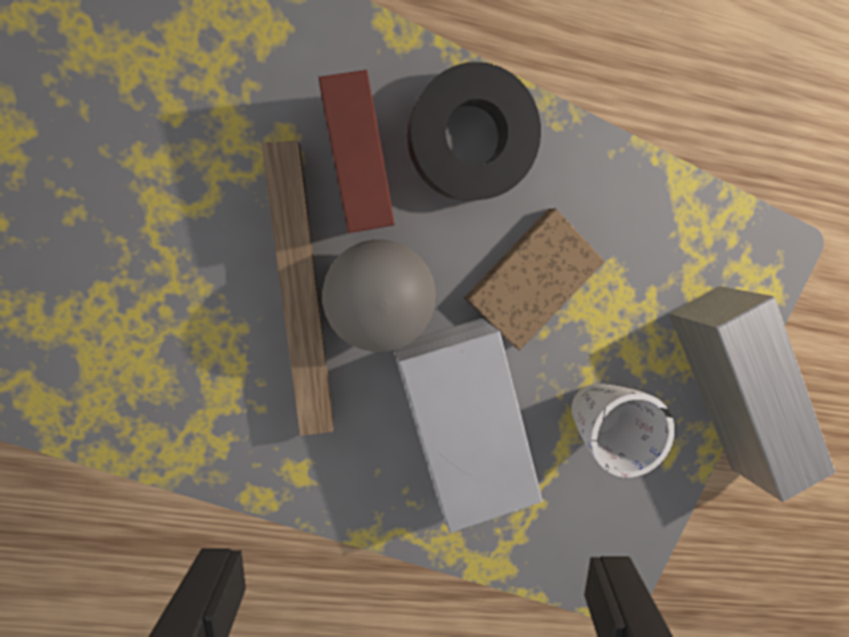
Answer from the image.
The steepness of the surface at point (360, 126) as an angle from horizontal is 0°.
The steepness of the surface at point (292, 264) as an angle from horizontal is 0°.
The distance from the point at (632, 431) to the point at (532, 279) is 106 millimetres.
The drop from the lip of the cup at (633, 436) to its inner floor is 39 millimetres.
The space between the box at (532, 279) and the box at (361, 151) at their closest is 59 millimetres.
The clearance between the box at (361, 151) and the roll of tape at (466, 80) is 18 millimetres.
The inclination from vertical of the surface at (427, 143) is 90°.
